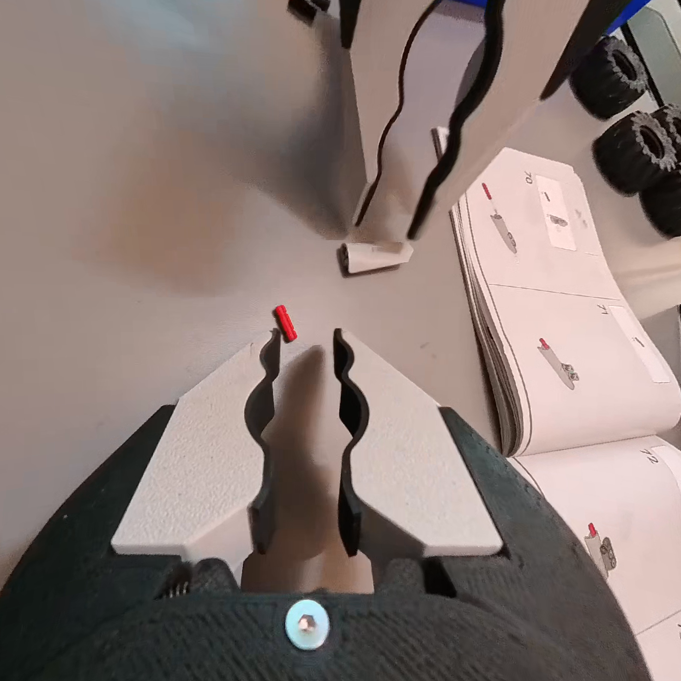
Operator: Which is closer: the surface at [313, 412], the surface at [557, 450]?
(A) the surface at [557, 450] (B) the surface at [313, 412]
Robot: (B)
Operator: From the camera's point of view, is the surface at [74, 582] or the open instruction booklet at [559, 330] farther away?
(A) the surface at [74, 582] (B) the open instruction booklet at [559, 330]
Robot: (B)
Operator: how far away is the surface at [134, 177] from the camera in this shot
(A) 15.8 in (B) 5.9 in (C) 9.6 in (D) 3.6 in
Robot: (B)
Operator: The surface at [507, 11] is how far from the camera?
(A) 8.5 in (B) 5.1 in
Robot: (B)
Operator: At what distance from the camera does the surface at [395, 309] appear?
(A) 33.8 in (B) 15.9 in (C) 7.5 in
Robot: (C)
